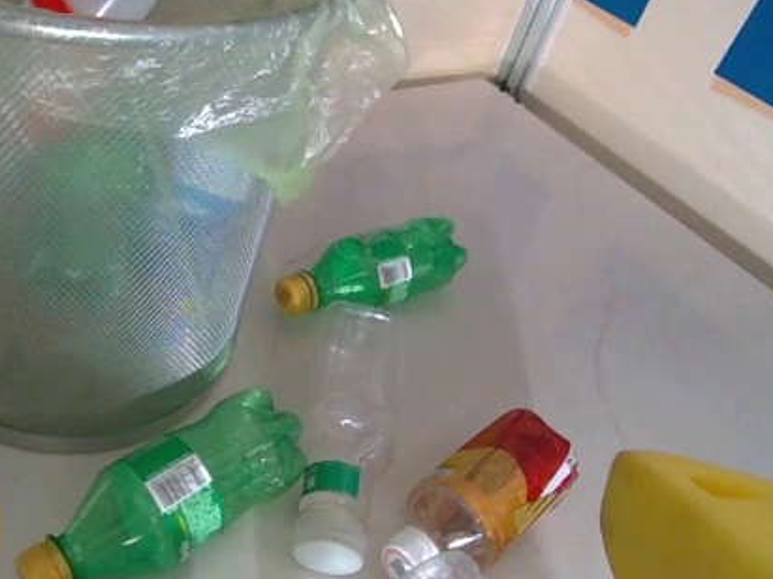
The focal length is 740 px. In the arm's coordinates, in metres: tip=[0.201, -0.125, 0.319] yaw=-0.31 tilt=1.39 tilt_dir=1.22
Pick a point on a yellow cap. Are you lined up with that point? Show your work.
Yellow cap: pixel (44, 570)
Going straight down, the gripper lands: below the image
Offset right in the image ≈ -0.063 m
Offset up in the image ≈ 0.122 m
Image right, in the arm's axes = (cos(yaw), sin(yaw)) = (cos(-0.31), sin(-0.31)) = (0.952, -0.305)
Image up, in the arm's axes = (-sin(yaw), cos(yaw)) = (0.305, 0.952)
Move = offset right × image right + offset up × image up = -0.063 × (0.952, -0.305) + 0.122 × (0.305, 0.952) = (-0.023, 0.135) m
Target = tip + move = (0.201, -0.125) + (-0.023, 0.135) = (0.178, 0.010) m
Distance to move = √((-0.023)² + 0.135²) = 0.137 m
Lined up (within 0.02 m)? 0.137 ≥ 0.02, so no
